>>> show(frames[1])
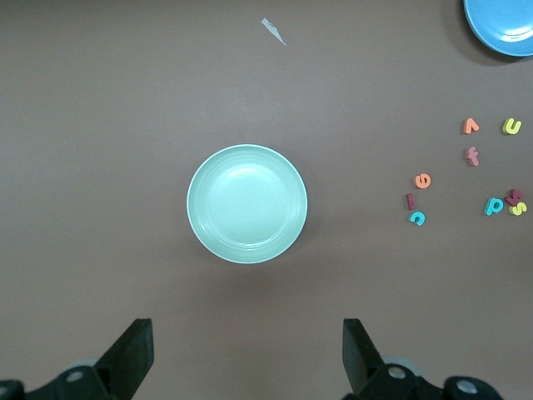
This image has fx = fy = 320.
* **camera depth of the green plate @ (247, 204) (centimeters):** 55.2
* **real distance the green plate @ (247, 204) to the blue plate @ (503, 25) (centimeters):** 51.4
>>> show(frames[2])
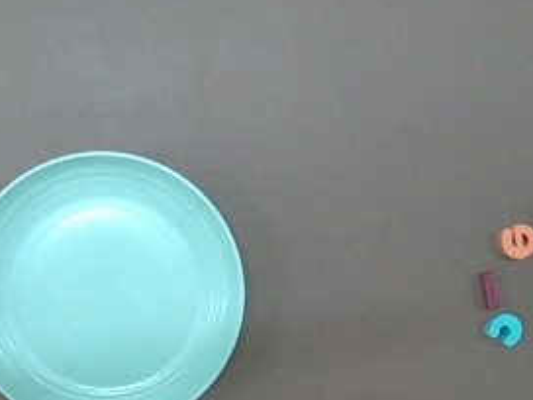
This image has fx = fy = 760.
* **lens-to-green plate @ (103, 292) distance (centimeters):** 53.4
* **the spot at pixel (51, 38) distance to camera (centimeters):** 53.2
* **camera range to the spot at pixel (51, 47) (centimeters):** 53.2
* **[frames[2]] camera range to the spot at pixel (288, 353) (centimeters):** 56.1
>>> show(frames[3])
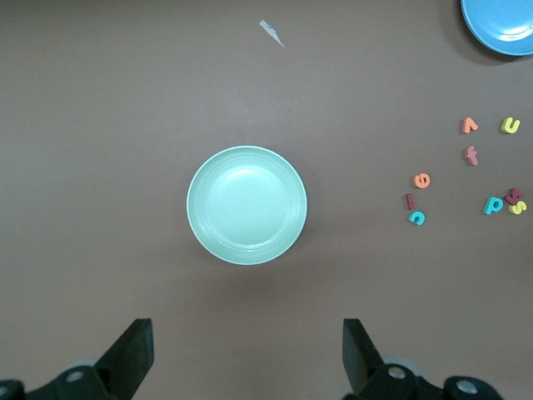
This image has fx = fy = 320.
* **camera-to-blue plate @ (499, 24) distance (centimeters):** 52.7
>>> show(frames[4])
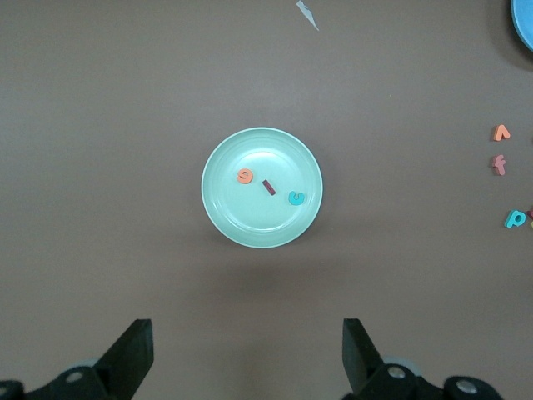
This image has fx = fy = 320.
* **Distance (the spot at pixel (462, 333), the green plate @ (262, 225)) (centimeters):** 41.3
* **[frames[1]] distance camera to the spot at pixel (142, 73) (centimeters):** 52.5
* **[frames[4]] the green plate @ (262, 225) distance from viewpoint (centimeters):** 55.4
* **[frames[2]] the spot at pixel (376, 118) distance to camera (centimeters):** 57.0
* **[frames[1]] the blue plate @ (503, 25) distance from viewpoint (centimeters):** 52.5
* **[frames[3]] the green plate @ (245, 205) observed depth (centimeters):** 55.3
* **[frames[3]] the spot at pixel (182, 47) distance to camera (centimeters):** 52.3
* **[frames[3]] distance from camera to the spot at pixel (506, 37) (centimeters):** 52.9
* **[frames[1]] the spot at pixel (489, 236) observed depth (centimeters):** 57.5
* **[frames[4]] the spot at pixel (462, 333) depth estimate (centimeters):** 58.0
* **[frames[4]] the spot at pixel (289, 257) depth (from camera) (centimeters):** 56.9
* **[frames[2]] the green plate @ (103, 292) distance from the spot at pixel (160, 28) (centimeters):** 19.0
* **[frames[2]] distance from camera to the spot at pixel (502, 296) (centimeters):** 58.7
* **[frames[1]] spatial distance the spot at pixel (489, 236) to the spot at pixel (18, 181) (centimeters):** 82.6
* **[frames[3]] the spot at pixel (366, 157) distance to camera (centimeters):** 55.3
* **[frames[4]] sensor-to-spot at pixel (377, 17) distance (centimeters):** 50.7
